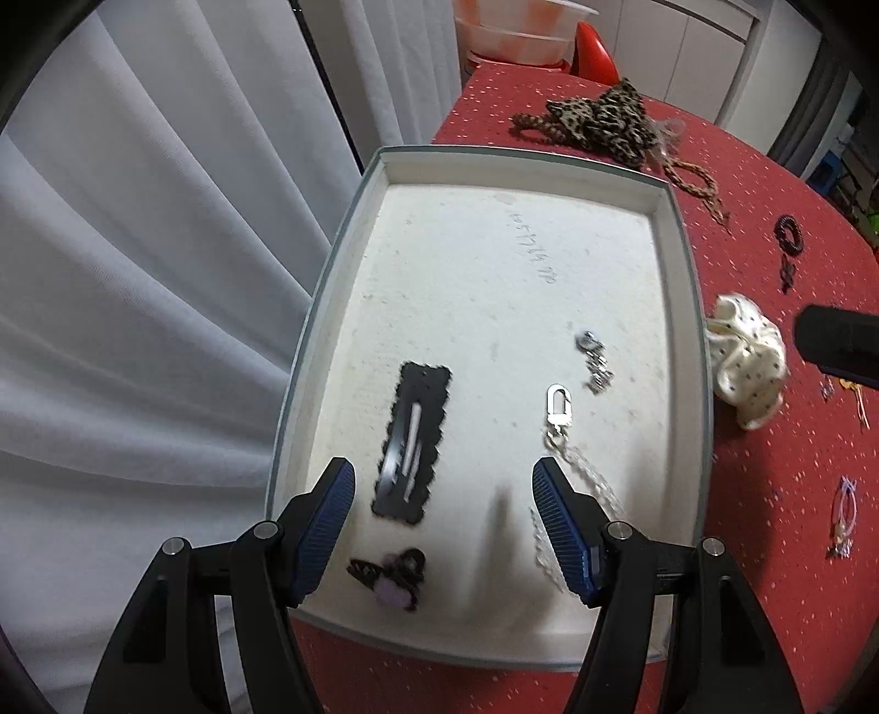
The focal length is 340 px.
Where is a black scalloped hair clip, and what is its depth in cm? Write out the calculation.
Position in the image: (412, 440)
Edge pixels: (396, 520), (428, 365)
Apparent span = sqrt((428 - 396)^2 + (520 - 365)^2) = 158 px
True span ≈ 8.2 cm
Depth = focal length * true span / apparent span = 340 * 8.2 / 158 = 17.6 cm
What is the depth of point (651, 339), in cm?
17.5
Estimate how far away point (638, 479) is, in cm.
15.5
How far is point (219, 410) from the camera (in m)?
0.33
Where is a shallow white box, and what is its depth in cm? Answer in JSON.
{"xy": [668, 259], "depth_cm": 17.9}
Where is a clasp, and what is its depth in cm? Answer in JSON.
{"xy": [560, 410], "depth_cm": 17.0}
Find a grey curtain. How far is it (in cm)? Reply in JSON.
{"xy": [165, 275], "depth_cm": 21.2}
